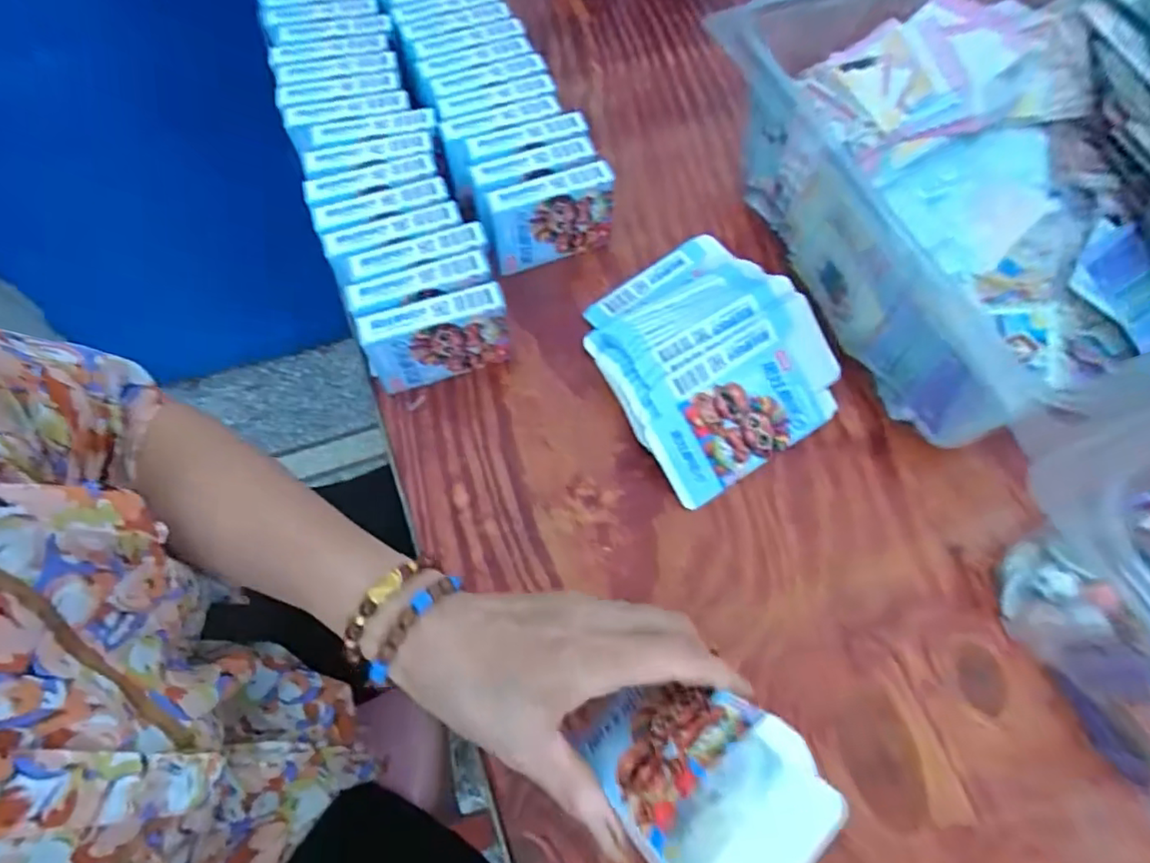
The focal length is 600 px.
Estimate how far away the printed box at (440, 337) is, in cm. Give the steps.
Edges: (362, 352), (506, 312)
True size ≈ 10.1 cm
Size in pixels = √((506 − 362)² + (352 − 312)²) = 149 px
Depth = focal length × true size / size in pixels = 600 × 10.1 / 149 = 40.7 cm
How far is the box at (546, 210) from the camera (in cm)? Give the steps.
Edges: (479, 220), (614, 178)
True size ≈ 10.5 cm
Size in pixels = √((614 − 479)² + (220 − 178)²) = 141 px
Depth = focal length × true size / size in pixels = 600 × 10.5 / 141 = 44.7 cm
